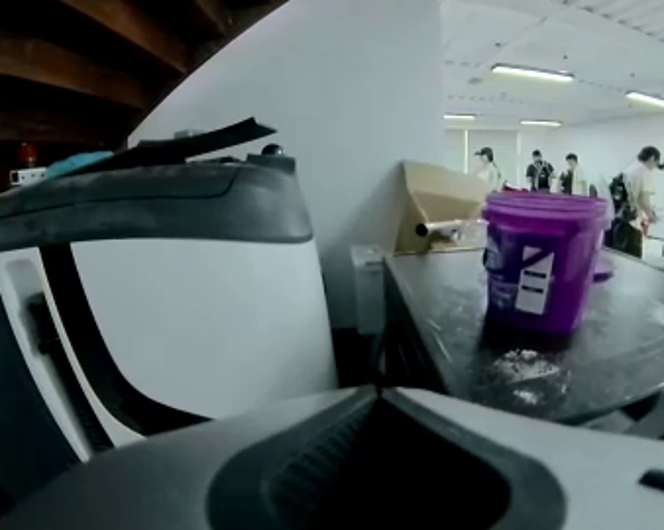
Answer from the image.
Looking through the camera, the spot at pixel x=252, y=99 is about 1340 mm away.
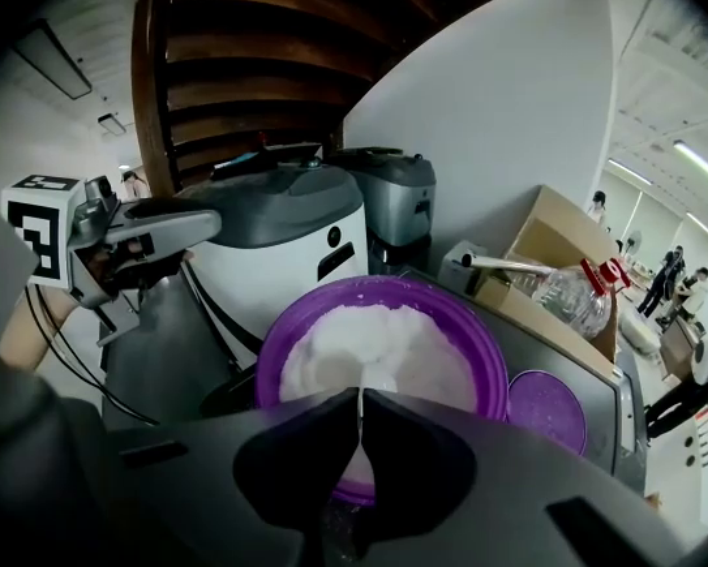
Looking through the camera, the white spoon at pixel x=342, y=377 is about 148 mm away.
